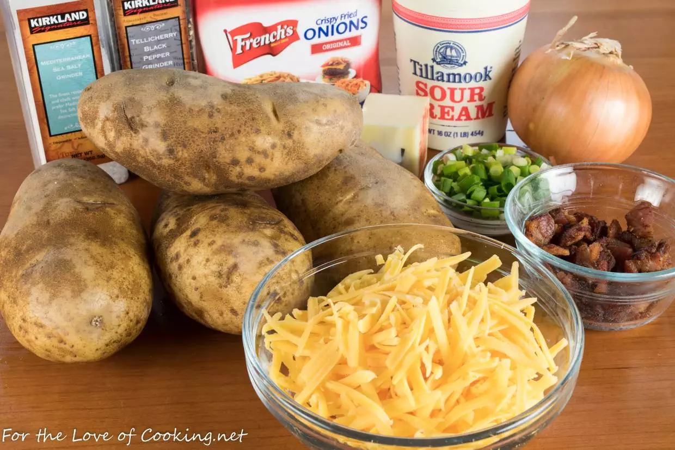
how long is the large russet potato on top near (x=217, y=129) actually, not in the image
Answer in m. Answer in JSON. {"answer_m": 0.15}
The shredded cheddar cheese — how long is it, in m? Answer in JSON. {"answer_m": 0.13}
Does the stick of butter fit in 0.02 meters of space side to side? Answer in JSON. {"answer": false}
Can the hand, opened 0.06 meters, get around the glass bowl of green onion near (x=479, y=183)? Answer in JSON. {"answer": false}
